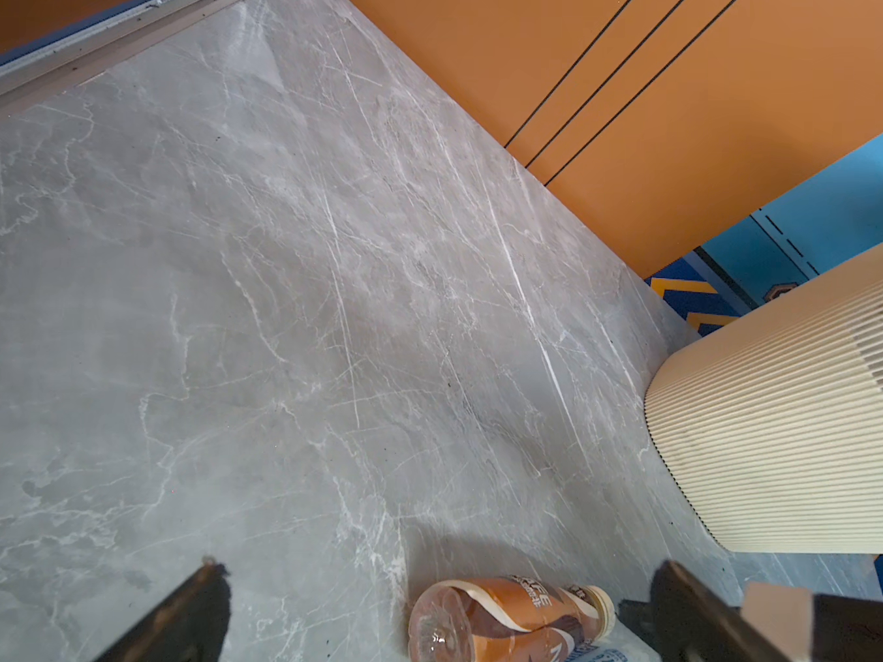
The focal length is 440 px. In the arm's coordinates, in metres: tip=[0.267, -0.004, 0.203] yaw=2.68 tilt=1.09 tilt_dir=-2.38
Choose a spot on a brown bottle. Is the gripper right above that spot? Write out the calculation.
Brown bottle: pixel (502, 638)
Going straight down, the gripper lands at: (240, 602)
Gap right in the image ~ 0.124 m
Gap up in the image ~ -0.018 m
Image right, in the arm's axes = (cos(yaw), sin(yaw)) = (cos(2.68), sin(2.68)) = (-0.895, 0.445)
Image up, in the arm's axes = (-sin(yaw), cos(yaw)) = (-0.445, -0.895)
Move = gap right * image right + gap up * image up = 0.124 * (-0.895, 0.445) + (-0.018) * (-0.445, -0.895) = (-0.103, 0.071) m
New position = tip + move = (0.267, -0.004) + (-0.103, 0.071) = (0.164, 0.067) m
Distance to move = sqrt((-0.103)**2 + 0.071**2) = 0.125 m
Lined up (within 0.02 m)? 0.125 >= 0.02, so no
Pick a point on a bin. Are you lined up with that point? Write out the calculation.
Bin: pixel (848, 415)
Going straight down, the gripper lands at: (240, 602)
Gap right in the image ~ 0.399 m
Gap up in the image ~ 0.117 m
Image right, in the arm's axes = (cos(yaw), sin(yaw)) = (cos(2.68), sin(2.68)) = (-0.895, 0.445)
Image up, in the arm's axes = (-sin(yaw), cos(yaw)) = (-0.445, -0.895)
Move = gap right * image right + gap up * image up = 0.399 * (-0.895, 0.445) + 0.117 * (-0.445, -0.895) = (-0.409, 0.073) m
New position = tip + move = (0.267, -0.004) + (-0.409, 0.073) = (-0.142, 0.069) m
Distance to move = sqrt((-0.409)**2 + 0.073**2) = 0.415 m
Lined up (within 0.02 m)? 0.415 >= 0.02, so no
